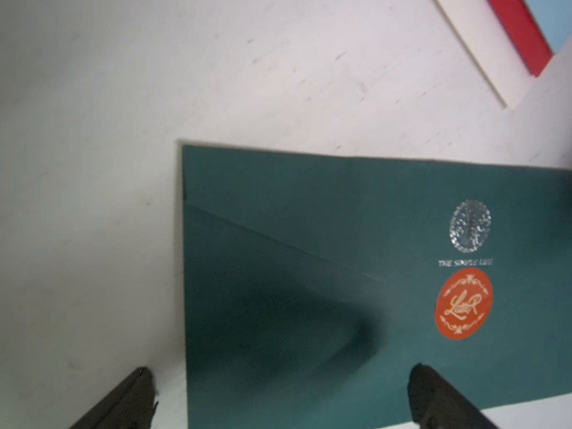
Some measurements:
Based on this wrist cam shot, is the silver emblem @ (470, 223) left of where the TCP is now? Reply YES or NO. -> NO.
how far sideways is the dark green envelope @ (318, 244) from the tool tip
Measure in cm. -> 1.1 centimetres to the right, approximately.
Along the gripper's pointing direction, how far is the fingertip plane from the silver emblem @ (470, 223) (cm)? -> Approximately 4.0 centimetres.
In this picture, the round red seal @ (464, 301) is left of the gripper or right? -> Right, no doubt.
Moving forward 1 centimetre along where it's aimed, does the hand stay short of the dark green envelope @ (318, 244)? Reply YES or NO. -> YES.
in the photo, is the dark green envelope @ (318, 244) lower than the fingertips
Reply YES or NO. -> NO.
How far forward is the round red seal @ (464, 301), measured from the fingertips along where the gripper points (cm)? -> About 3.2 centimetres, forward only.
